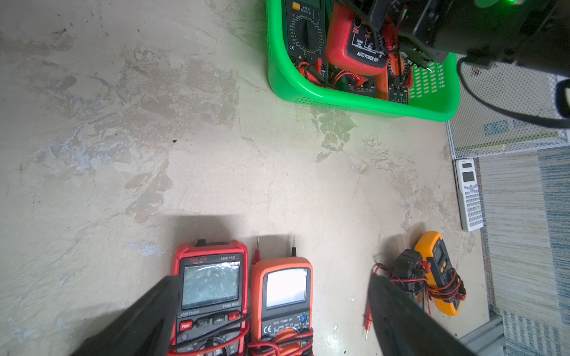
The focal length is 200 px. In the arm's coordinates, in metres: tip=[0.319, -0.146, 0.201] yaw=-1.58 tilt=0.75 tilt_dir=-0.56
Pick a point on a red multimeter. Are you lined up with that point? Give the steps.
Red multimeter: at (210, 266)
Spot straight below the gripper: (213, 235)
Offset right in the picture ~ -0.009 m
Offset up in the picture ~ -0.024 m
Picture right, in the arm's axes = (cos(yaw), sin(yaw)) = (cos(-1.58), sin(-1.58)) = (-0.009, -1.000)
Picture up, in the arm's axes = (-sin(yaw), cos(yaw)) = (1.000, -0.009)
Move = offset right * picture right + offset up * picture up = -0.009 * (-0.009, -1.000) + (-0.024) * (1.000, -0.009) = (-0.024, 0.009) m
Goal = tip + move = (0.319, -0.146) + (-0.024, 0.009) = (0.295, -0.137) m
Length of the move = sqrt((-0.024)**2 + 0.009**2) = 0.026 m
Lined up (within 0.02 m)? 0.026 >= 0.02, so no
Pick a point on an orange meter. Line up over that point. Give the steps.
Orange meter: at (282, 277)
Spot straight below the gripper: (213, 235)
Offset right in the picture ~ 0.076 m
Offset up in the picture ~ -0.047 m
Picture right, in the arm's axes = (cos(yaw), sin(yaw)) = (cos(-1.58), sin(-1.58)) = (-0.009, -1.000)
Picture up, in the arm's axes = (-sin(yaw), cos(yaw)) = (1.000, -0.009)
Move = offset right * picture right + offset up * picture up = 0.076 * (-0.009, -1.000) + (-0.047) * (1.000, -0.009) = (-0.048, -0.076) m
Goal = tip + move = (0.319, -0.146) + (-0.048, -0.076) = (0.271, -0.222) m
Length of the move = sqrt((-0.048)**2 + (-0.076)**2) = 0.090 m
Lined up before the move (within 0.02 m)? 0.090 >= 0.02, so no
